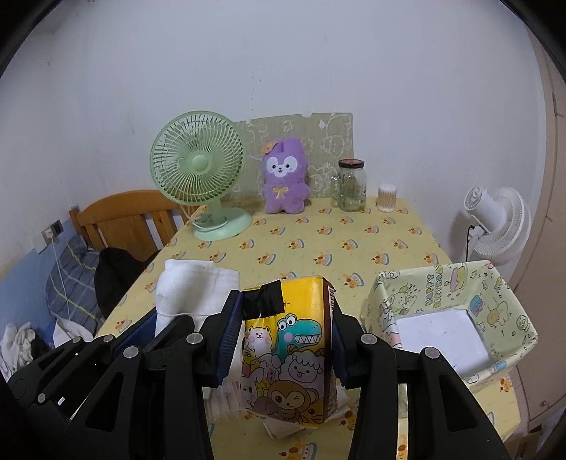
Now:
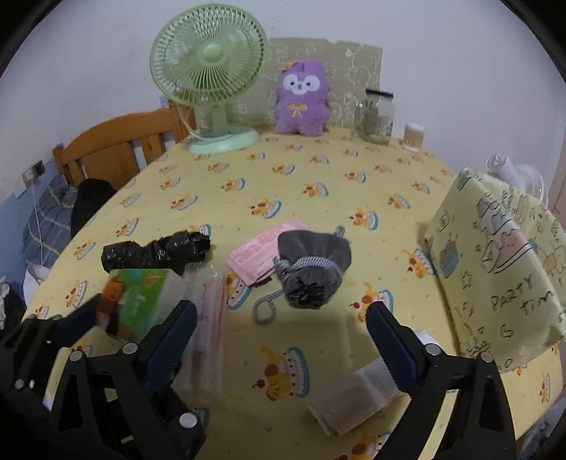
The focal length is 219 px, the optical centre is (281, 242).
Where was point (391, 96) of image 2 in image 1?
[362, 165]
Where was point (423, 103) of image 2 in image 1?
[397, 157]
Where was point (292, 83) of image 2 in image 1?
[273, 166]
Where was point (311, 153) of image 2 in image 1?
[291, 236]
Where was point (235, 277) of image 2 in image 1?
hidden
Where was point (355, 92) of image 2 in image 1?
[332, 161]
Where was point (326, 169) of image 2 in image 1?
[300, 255]
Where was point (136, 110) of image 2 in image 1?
[144, 186]
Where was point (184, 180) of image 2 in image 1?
hidden
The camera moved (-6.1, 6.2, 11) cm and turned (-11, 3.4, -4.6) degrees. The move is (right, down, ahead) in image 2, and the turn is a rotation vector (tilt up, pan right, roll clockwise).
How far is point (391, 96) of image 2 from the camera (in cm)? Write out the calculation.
In image 1: (362, 165)
Lens distortion: too large to triangulate
Depth ≈ 38.9 cm
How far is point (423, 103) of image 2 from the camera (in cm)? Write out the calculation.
In image 1: (397, 157)
Lens distortion: too large to triangulate
Depth ≈ 44.8 cm
